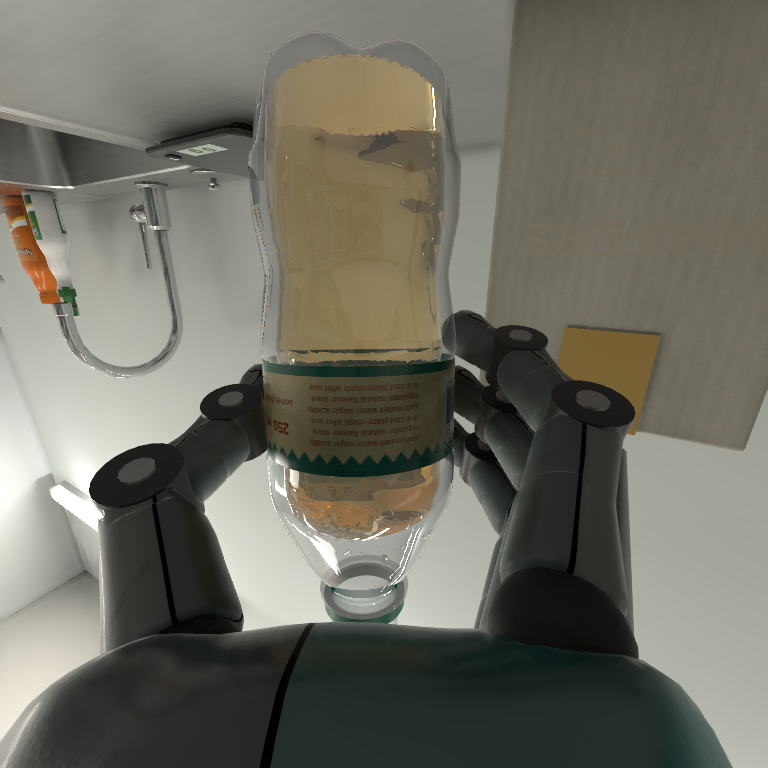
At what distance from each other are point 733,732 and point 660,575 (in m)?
0.253

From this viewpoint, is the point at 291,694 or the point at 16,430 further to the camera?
the point at 16,430

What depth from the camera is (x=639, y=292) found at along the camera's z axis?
200 millimetres

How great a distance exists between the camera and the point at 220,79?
11.20 inches

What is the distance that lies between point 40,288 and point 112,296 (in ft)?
0.484

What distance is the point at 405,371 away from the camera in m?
0.086

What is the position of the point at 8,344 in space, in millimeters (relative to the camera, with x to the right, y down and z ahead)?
(-1641, -173, 1595)

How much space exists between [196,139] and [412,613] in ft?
2.894

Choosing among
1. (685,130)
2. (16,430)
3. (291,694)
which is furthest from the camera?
(16,430)

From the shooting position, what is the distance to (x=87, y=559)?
1962 mm

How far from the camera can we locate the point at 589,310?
0.215m

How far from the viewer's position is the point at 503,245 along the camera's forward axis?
0.228 metres

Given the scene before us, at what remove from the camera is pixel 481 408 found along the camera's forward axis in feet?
0.344

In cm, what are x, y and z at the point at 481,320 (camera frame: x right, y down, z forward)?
(2.7, -1.8, 10.2)

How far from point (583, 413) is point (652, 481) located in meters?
0.525

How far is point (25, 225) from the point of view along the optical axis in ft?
2.825

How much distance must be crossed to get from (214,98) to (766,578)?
789mm

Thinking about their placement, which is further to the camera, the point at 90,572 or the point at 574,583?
the point at 90,572

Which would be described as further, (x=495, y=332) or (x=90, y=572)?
(x=90, y=572)

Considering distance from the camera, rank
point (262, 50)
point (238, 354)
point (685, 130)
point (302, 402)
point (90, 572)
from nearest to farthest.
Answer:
point (302, 402), point (685, 130), point (262, 50), point (238, 354), point (90, 572)

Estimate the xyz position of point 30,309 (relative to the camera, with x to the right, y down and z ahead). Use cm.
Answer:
(-131.3, -27.7, 135.5)

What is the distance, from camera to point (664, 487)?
468mm

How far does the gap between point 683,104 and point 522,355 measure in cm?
18.5
